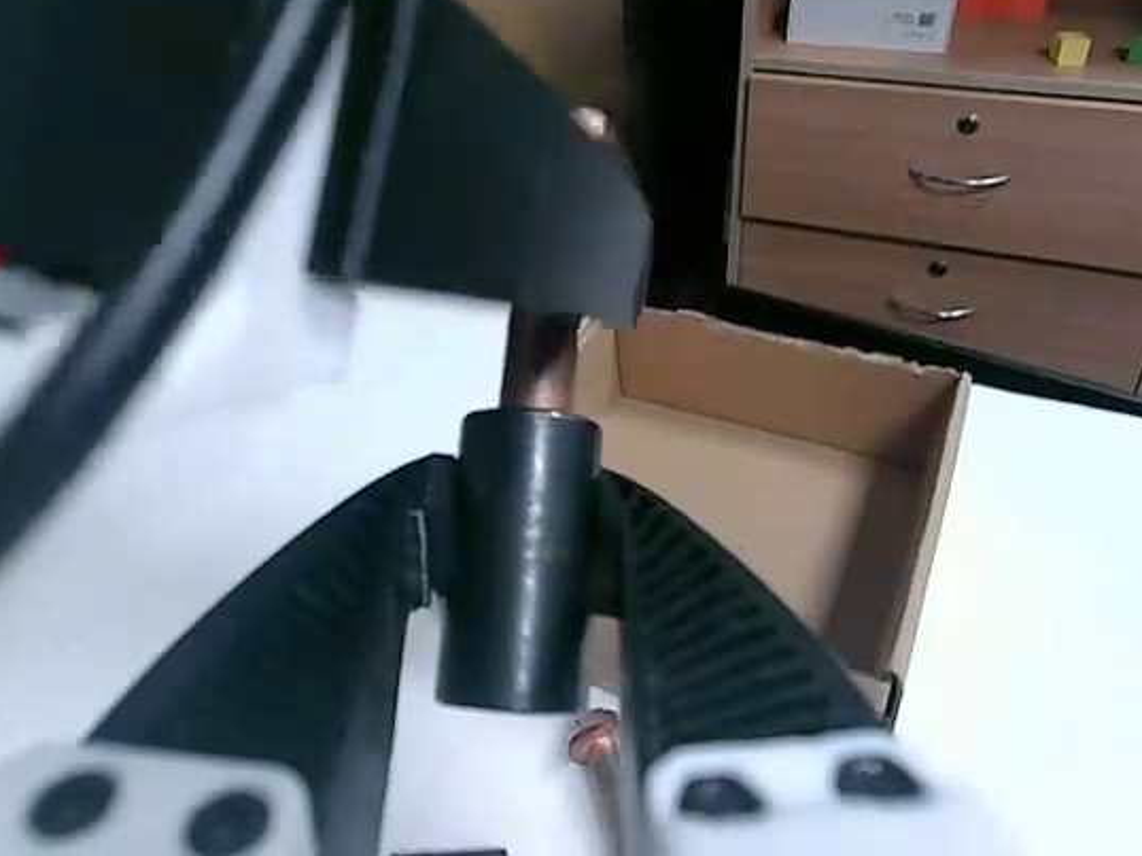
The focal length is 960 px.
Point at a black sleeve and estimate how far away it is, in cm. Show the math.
Position in the image: (521, 583)
Opposite edges: (507, 712), (534, 409)
Size in the image = sqrt((534 - 507)**2 + (712 - 409)**2) = 304 px
Physical size ~ 3.9 cm
Distance = focal length * physical size / size in the image = 960 * 3.9 / 304 = 12.3 cm
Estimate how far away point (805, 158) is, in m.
1.040
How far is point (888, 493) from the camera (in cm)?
37.1
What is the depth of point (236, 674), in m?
0.091
